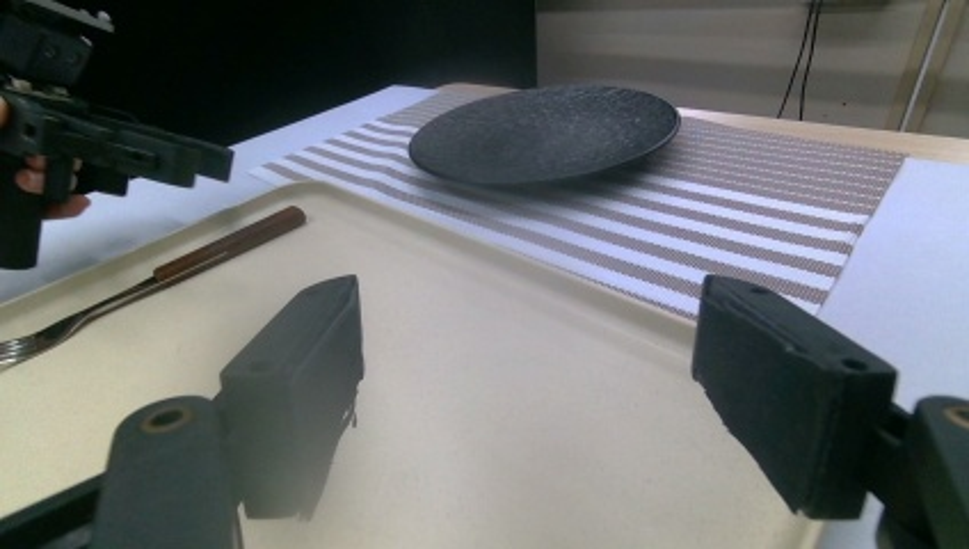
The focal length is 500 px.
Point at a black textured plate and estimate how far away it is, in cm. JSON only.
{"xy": [556, 133], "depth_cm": 40.7}
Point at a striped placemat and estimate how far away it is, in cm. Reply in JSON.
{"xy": [748, 204], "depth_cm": 29.1}
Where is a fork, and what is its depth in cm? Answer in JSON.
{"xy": [193, 257], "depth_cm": 30.8}
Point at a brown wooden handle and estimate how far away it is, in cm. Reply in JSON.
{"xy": [273, 225], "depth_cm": 33.2}
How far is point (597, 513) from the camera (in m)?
0.151
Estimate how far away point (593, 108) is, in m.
0.429
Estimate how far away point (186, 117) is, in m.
0.720
